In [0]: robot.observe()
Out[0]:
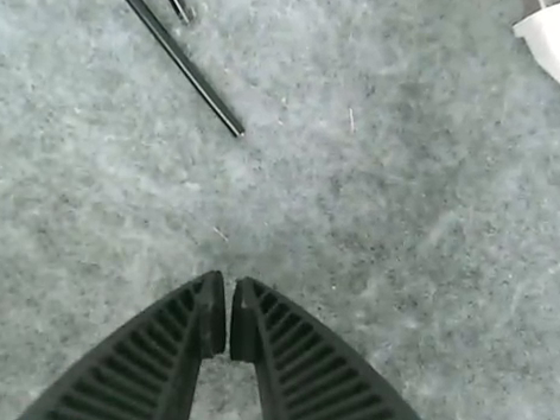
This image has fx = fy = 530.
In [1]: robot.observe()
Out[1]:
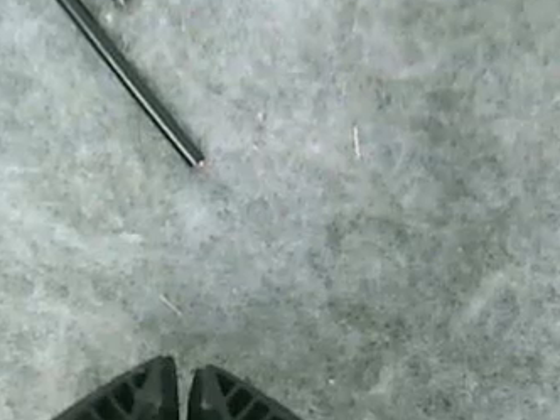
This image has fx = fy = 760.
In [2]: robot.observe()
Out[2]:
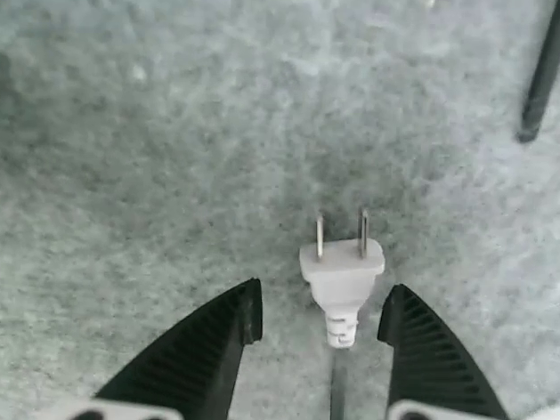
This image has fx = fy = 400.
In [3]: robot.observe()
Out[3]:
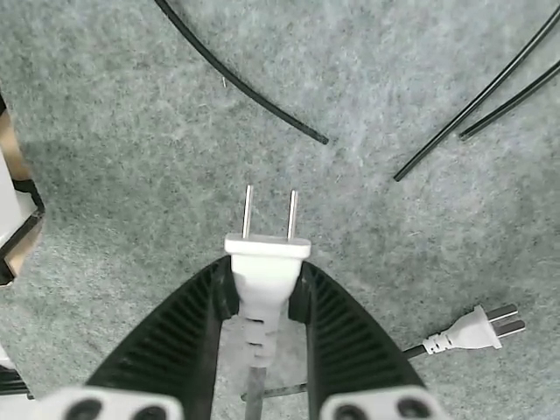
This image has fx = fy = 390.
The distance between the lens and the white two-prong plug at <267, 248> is 122 millimetres.
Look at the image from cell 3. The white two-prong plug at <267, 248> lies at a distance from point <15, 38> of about 159 millimetres.
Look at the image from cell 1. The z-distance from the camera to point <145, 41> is 143 millimetres.
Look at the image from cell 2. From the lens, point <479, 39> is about 101 millimetres away.
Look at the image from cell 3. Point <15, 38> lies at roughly 179 millimetres from the camera.
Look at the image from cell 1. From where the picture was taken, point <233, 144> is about 144 millimetres away.
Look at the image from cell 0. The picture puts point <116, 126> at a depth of 137 millimetres.
